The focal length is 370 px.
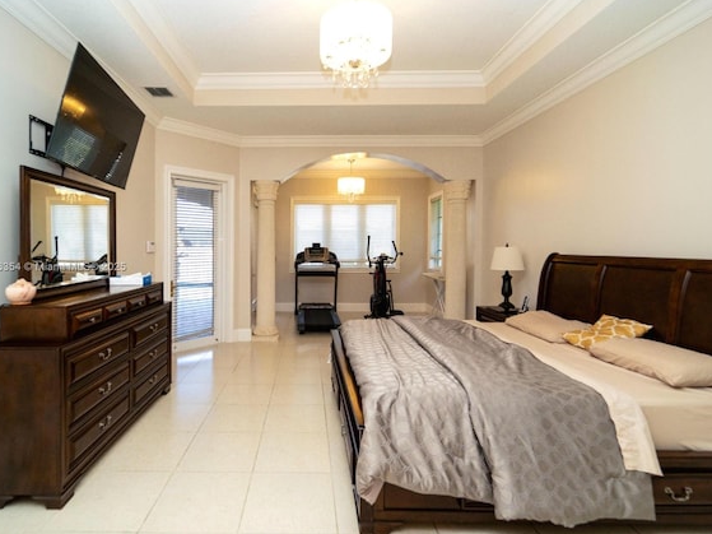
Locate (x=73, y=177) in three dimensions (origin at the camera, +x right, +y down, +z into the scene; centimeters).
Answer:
(-218, -69, 298)

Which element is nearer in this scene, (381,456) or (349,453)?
(381,456)

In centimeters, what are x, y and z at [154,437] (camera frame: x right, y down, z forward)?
(-141, 120, 268)

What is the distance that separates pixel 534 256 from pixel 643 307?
1.57 m

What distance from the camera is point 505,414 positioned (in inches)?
63.6

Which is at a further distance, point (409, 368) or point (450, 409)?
point (409, 368)

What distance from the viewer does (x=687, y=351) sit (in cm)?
195

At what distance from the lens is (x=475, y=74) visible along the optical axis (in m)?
3.81

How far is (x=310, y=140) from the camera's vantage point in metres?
5.16

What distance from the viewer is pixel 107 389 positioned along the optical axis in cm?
240

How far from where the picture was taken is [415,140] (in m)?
5.12

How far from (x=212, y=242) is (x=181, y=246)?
0.42 m

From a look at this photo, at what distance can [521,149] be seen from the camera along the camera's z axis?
4182mm

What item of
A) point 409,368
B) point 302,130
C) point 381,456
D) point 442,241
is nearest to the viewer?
point 381,456

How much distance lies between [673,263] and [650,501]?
1.45m

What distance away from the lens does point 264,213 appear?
214 inches

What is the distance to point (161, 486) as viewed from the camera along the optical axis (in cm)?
214

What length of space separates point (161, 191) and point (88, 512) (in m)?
3.50

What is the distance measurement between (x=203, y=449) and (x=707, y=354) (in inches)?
121

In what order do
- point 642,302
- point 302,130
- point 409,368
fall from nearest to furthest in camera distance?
point 409,368, point 642,302, point 302,130

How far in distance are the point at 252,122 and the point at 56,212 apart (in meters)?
2.52

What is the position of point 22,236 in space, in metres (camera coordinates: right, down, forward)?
(-1.98, -0.18, 2.30)
